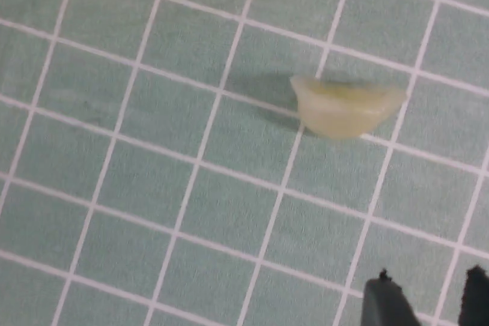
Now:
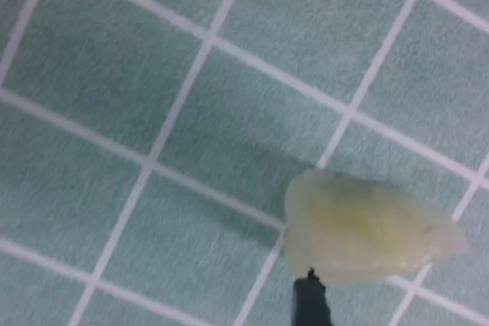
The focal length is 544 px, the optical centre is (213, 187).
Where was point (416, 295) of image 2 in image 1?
[394, 149]
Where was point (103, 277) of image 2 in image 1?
[202, 159]
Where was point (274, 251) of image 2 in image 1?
[299, 132]
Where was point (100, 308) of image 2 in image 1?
[203, 178]
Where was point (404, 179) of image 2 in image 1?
[369, 78]
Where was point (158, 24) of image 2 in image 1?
[215, 18]
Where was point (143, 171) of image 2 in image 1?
[217, 95]
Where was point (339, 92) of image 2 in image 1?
[319, 35]
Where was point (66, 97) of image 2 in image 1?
[173, 62]
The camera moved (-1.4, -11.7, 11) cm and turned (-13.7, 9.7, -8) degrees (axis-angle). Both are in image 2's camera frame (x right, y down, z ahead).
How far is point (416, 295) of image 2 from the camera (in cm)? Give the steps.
Match in image 1: (394, 149)
Lens distortion: small
With the camera's turn undone = (394, 149) rotated by (13.7, -9.7, 8) degrees = (314, 38)
Disparity in y = 38 - 295 = -257 px
Pixels from centre = 38 - 187 = -149 px
Depth = (focal length · move down - pixels from centre · move ahead) / disparity = (544 · (-11.7) - (-149) · 11) / (-257) = (-6364.8 - (-1639)) / (-257) = -4725.8 / (-257) = 18.4 cm
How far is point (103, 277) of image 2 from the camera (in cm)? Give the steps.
Match in image 1: (202, 159)
Lens distortion: small
With the camera's turn undone = (202, 159) rotated by (13.7, -9.7, 8) degrees = (120, 15)
Disparity in y = 15 - 277 = -262 px
Pixels from centre = 15 - 187 = -172 px
Depth = (focal length · move down - pixels from centre · move ahead) / disparity = (544 · (-11.7) - (-172) · 11) / (-262) = (-6364.8 - (-1892)) / (-262) = -4472.8 / (-262) = 17.1 cm
